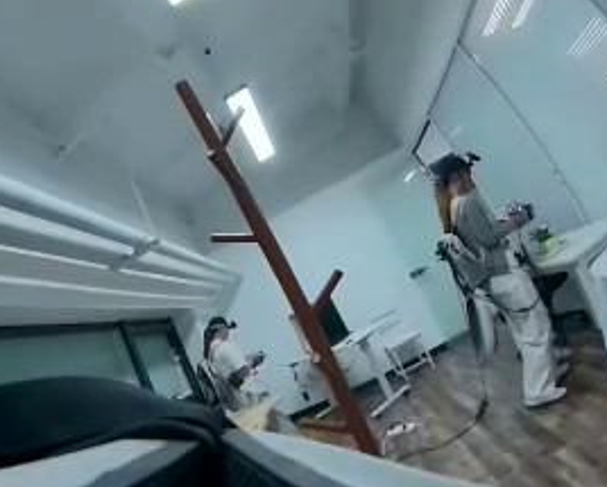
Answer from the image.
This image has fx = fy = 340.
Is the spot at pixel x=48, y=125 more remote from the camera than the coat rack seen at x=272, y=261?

yes

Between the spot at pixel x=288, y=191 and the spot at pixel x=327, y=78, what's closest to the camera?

spot at pixel x=327, y=78

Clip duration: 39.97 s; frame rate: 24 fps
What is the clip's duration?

39.97 s

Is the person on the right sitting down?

No, they're standing.

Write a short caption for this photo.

Tilted view of two people in an office

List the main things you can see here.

Coat rack, two people, desks, ceiling light, pipes, power strip, plant

